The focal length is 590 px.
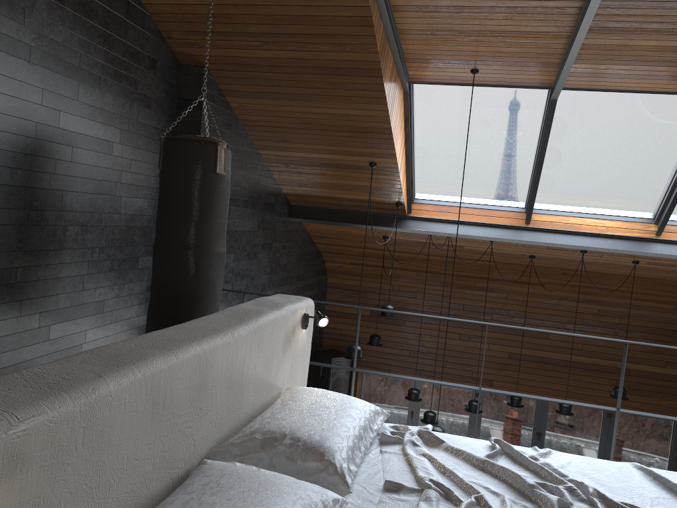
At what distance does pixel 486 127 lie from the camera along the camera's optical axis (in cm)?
577

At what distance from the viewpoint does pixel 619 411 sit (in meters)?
4.00

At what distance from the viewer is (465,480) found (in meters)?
2.11

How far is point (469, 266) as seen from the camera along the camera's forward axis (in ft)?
26.1

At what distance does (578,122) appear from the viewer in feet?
18.0

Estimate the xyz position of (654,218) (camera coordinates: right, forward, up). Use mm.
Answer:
(3318, 6149, 358)

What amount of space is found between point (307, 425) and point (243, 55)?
10.1 feet

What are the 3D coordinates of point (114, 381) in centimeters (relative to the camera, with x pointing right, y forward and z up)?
(-55, 144, -32)

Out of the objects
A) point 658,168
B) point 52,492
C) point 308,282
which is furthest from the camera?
point 308,282

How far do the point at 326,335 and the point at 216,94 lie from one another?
5206mm

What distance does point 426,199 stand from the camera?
6.69 metres

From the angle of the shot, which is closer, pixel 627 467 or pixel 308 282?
pixel 627 467

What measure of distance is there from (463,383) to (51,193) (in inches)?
270

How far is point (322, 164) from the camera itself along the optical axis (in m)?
5.80

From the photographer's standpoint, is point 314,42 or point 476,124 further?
point 476,124

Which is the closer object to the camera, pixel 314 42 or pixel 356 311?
pixel 314 42

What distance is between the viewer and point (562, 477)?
2.26 m

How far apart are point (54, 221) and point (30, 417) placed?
7.97 ft

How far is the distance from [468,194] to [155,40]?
3.74m

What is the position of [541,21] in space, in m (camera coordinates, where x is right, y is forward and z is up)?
(1.39, 4.01, 1.58)

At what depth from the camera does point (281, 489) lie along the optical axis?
1.62 metres

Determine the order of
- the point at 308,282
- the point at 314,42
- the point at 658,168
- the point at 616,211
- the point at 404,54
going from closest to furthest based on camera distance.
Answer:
the point at 314,42 → the point at 404,54 → the point at 658,168 → the point at 616,211 → the point at 308,282

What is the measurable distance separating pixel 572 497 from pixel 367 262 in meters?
6.56
